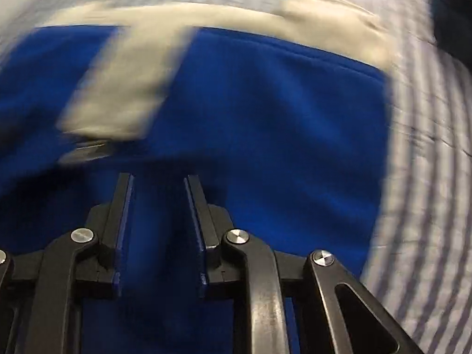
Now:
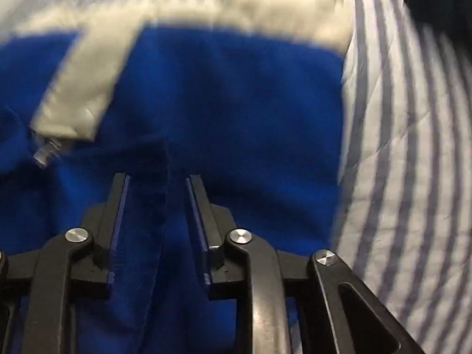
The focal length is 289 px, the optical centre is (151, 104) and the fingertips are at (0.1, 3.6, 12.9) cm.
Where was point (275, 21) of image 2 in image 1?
[326, 35]
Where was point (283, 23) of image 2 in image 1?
[334, 38]
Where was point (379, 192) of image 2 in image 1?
[403, 208]
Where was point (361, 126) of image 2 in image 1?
[389, 144]
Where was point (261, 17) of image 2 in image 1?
[312, 31]
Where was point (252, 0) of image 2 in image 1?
[303, 12]
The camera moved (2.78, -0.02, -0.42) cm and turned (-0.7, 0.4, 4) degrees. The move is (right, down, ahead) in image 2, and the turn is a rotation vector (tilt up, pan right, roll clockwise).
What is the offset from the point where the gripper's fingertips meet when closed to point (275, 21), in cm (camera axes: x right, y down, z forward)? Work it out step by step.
In image 1: (326, 35)
Lens distortion: too large to triangulate
Estimated depth ≈ 14.6 cm
Right of the camera ≈ 6.9 cm
Down from the camera ≈ -4.7 cm
From the fingertips = (right, down, depth) - fingertips = (6.9, -4.7, 14.6) - (0.1, 3.6, 12.9) = (6.8, -8.3, 1.7) cm
Is that point where the fingertips would close? no
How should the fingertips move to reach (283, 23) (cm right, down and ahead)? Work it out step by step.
In image 1: (334, 38)
Lens distortion: too large to triangulate
Estimated depth ≈ 14.4 cm
Right of the camera ≈ 7.3 cm
Down from the camera ≈ -4.5 cm
From the fingertips = (right, down, depth) - fingertips = (7.3, -4.5, 14.4) - (0.1, 3.6, 12.9) = (7.2, -8.1, 1.5) cm
Is that point where the fingertips would close? no
